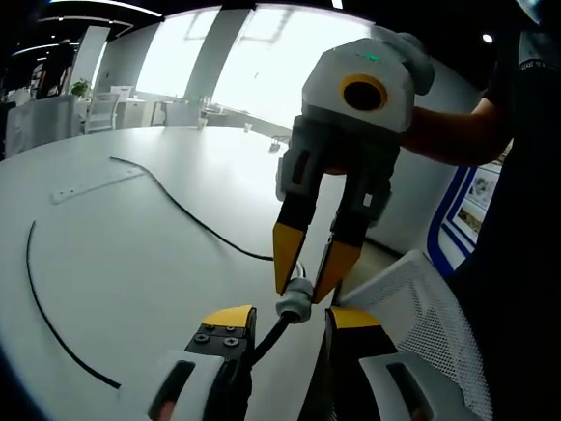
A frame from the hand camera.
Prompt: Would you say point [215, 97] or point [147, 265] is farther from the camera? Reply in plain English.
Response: Checking point [215, 97] against point [147, 265], the farther from the camera turns out to be point [215, 97].

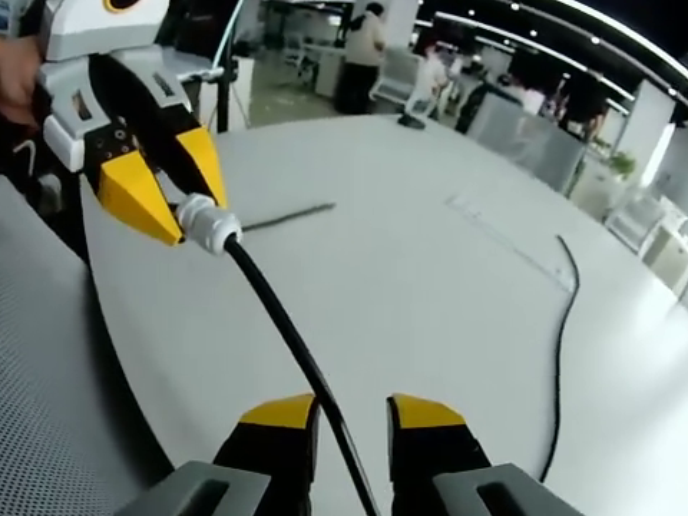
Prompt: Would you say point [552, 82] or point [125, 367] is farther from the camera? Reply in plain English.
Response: Checking point [552, 82] against point [125, 367], the farther from the camera turns out to be point [552, 82].

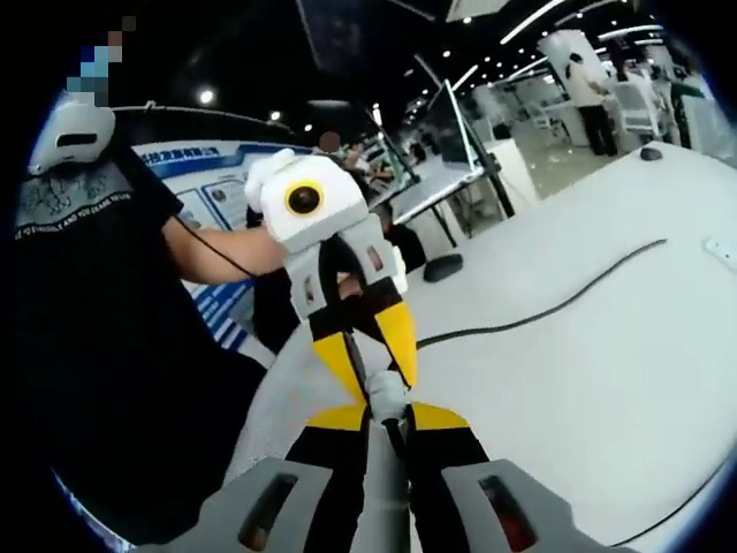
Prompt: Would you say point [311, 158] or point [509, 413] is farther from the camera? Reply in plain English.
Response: Checking point [311, 158] against point [509, 413], the farther from the camera turns out to be point [509, 413].

